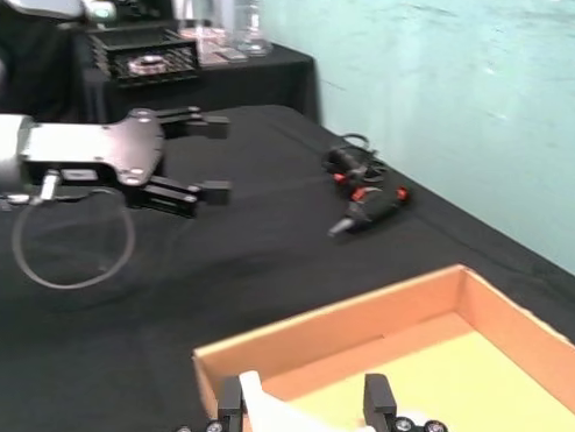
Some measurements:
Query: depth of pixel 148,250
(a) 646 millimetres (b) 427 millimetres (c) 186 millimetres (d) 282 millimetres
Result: b
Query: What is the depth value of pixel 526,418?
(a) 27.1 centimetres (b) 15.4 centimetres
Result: a
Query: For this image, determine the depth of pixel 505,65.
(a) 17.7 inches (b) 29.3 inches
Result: b
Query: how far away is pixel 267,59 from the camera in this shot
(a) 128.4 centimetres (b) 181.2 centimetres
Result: a
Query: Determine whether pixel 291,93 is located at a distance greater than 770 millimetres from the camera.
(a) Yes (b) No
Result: a
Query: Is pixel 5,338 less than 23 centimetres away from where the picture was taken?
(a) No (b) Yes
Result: a
